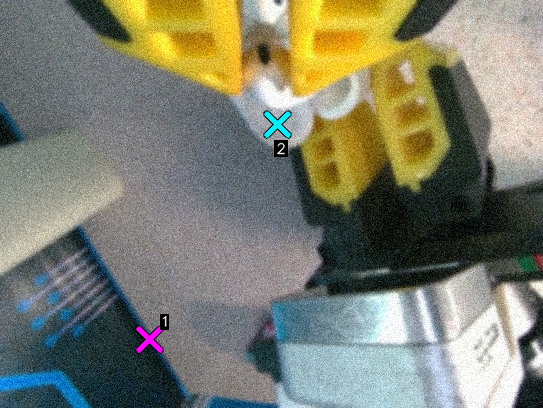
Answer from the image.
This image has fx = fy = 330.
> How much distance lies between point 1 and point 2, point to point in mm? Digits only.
697
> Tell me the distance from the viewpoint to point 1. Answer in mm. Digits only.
685
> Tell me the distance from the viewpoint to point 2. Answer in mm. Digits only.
118
